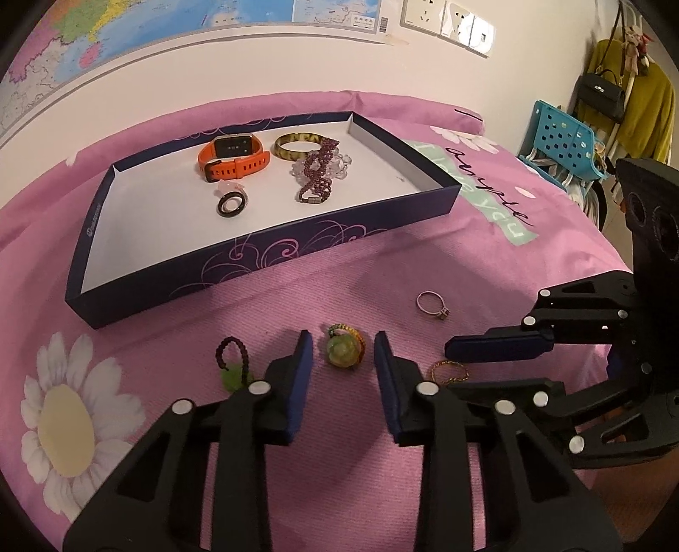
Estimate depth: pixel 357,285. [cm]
15.4 cm
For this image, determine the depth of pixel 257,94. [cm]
28.5 cm
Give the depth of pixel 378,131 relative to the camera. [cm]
26.1 cm
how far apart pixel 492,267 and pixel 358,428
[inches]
6.0 in
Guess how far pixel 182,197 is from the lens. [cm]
18.5 cm
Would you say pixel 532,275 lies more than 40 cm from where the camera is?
no
